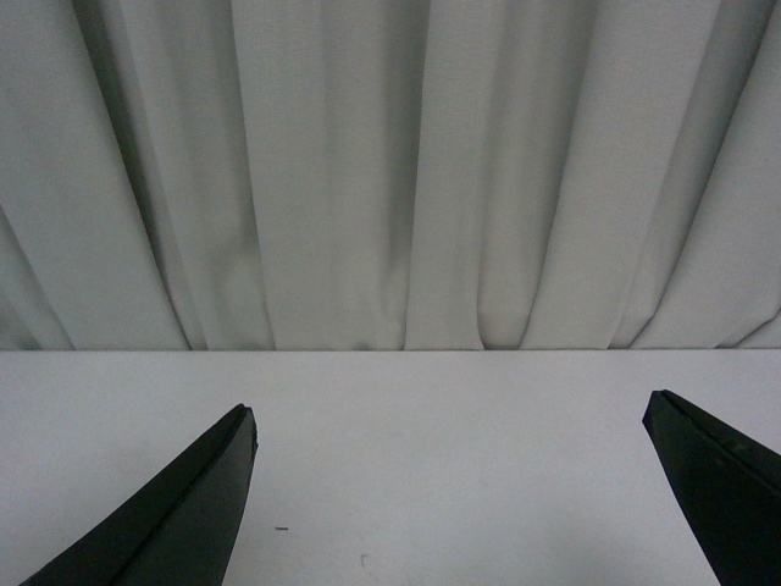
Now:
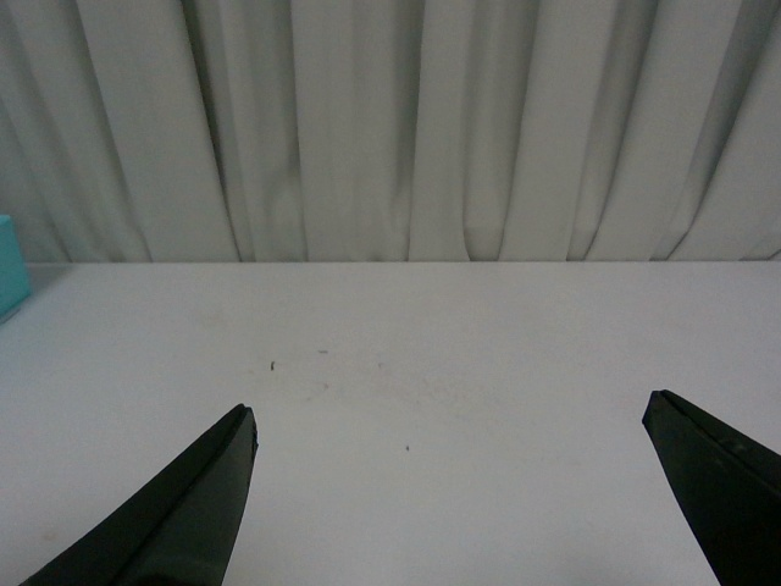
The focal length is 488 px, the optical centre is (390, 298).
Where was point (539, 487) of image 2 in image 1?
[540, 488]
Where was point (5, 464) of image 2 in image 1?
[4, 464]
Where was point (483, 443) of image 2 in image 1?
[483, 443]
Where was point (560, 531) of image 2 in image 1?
[560, 532]
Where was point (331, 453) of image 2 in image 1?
[330, 453]
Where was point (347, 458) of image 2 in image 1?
[346, 458]
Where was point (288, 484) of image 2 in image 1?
[288, 484]
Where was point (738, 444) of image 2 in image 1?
on the gripper
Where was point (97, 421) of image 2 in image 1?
[96, 421]
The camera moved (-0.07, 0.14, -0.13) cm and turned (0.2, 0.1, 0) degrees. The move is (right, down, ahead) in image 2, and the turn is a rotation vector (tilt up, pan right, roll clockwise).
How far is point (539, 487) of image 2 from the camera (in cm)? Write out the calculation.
Match in image 1: (540, 488)
Lens distortion: small
With the camera's turn undone = (540, 488) rotated by (-0.2, -0.1, 0) degrees = (539, 490)
Shift in y = 490 - 487 = 3 px, too small to triangulate
Estimated depth ~ 37.3 cm
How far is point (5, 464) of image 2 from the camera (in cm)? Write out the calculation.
Match in image 1: (4, 464)
Lens distortion: small
With the camera's turn undone = (4, 464) rotated by (-0.2, -0.1, 0) degrees = (2, 466)
Shift in x = 2 - 5 = -3 px, too small to triangulate
Estimated depth ~ 40.3 cm
